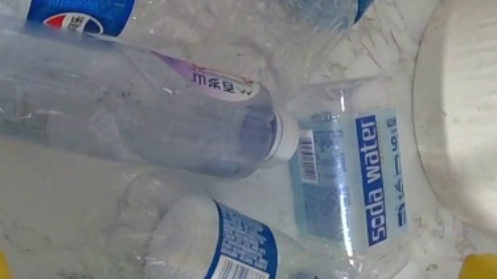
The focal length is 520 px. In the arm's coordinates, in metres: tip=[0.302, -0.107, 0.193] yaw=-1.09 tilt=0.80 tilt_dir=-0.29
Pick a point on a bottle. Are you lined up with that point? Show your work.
Bottle: at (352, 184)
Where the gripper would land if it went straight down: (11, 185)
Offset right in the picture ≈ 0.170 m
Offset up in the picture ≈ -0.002 m
Picture right, in the arm's axes = (cos(yaw), sin(yaw)) = (cos(-1.09), sin(-1.09)) = (0.462, -0.887)
Picture up, in the arm's axes = (-sin(yaw), cos(yaw)) = (0.887, 0.462)
Move = offset right * picture right + offset up * picture up = 0.170 * (0.462, -0.887) + (-0.002) * (0.887, 0.462) = (0.077, -0.152) m
Goal = tip + move = (0.302, -0.107) + (0.077, -0.152) = (0.379, -0.259) m
Distance to move = sqrt(0.077^2 + (-0.152)^2) = 0.170 m
Lined up (within 0.02 m)? 0.170 >= 0.02, so no
